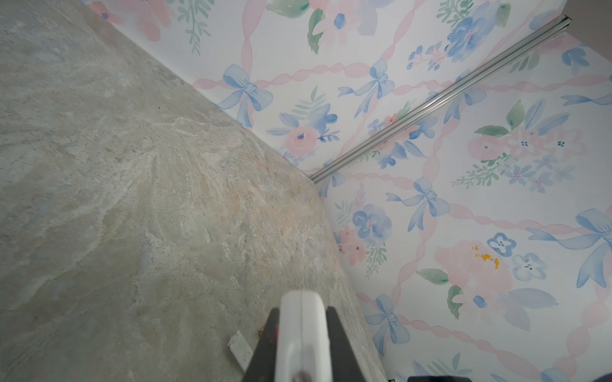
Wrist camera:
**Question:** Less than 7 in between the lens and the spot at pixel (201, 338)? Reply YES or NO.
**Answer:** NO

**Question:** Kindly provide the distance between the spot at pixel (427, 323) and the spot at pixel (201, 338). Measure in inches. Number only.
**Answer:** 27.5

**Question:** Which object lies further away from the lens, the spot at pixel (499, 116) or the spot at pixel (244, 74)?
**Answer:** spot at pixel (499, 116)

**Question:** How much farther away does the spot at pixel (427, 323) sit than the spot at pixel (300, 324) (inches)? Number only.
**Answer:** 24.0

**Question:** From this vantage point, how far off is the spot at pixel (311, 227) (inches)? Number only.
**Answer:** 26.8

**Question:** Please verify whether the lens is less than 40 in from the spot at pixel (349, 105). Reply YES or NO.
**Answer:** YES

